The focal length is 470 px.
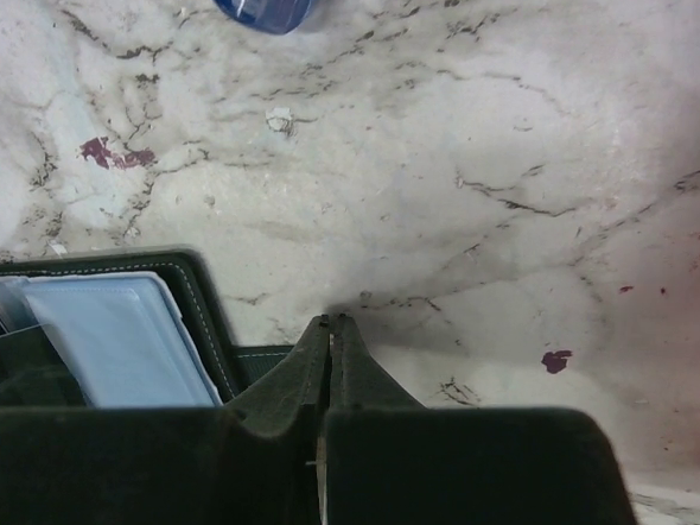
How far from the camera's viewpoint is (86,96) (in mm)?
133

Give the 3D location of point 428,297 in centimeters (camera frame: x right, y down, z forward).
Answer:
(2.4, 1.0, 13.9)

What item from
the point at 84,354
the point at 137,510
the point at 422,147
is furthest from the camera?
the point at 84,354

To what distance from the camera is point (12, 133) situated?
146 mm

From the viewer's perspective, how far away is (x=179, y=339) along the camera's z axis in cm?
16.5

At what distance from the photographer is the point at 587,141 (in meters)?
0.107

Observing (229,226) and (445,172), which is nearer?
(445,172)

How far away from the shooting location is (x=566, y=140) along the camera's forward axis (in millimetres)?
108

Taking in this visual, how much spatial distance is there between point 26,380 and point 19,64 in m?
0.123

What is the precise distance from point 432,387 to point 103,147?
5.06 inches

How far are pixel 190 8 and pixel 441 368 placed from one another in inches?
4.90

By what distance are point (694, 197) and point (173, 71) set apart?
133mm

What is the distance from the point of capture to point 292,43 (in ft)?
0.368

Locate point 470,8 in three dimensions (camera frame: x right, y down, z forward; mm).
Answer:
(26, -55, 100)

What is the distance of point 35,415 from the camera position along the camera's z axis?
3.4cm

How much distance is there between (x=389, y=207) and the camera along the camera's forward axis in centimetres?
12.7

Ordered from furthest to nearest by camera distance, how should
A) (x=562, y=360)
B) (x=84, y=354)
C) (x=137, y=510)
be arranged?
(x=84, y=354) > (x=562, y=360) > (x=137, y=510)

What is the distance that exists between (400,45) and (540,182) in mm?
47

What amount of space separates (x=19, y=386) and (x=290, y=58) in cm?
17.3

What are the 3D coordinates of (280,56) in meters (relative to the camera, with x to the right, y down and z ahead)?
(-0.017, -0.050, 0.114)

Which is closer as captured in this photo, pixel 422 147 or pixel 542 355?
pixel 422 147

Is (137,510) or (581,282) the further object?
(581,282)

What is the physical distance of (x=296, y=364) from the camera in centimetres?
10.4
